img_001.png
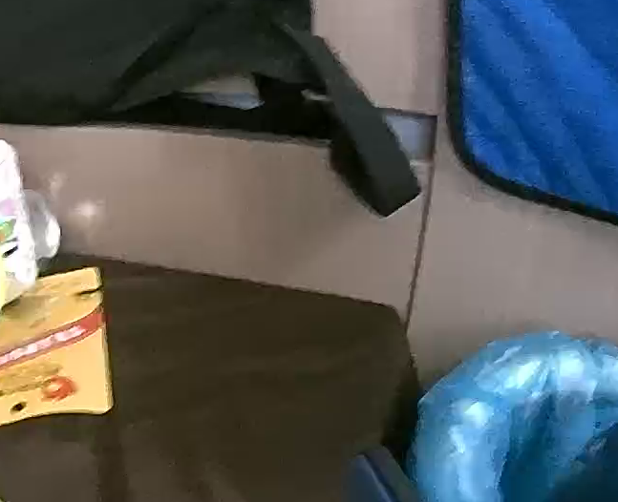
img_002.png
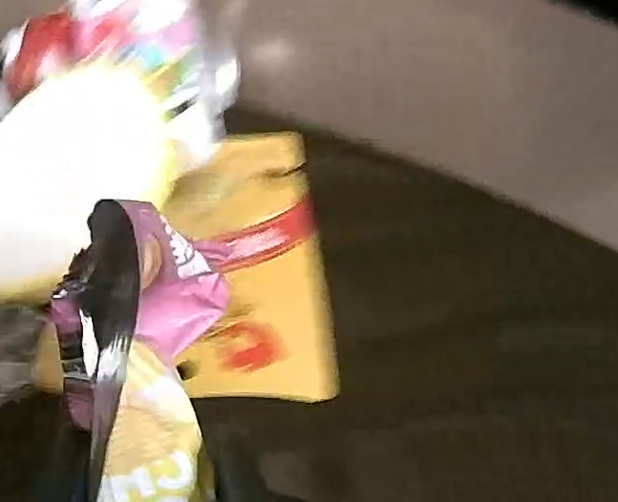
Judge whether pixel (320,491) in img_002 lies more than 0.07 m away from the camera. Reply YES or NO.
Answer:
YES
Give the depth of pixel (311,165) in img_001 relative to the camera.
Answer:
about 0.360 m
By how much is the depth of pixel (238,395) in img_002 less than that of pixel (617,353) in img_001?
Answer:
0.156 m
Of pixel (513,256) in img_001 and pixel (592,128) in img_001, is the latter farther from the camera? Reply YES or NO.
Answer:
NO
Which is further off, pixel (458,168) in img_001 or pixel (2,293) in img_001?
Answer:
pixel (458,168) in img_001
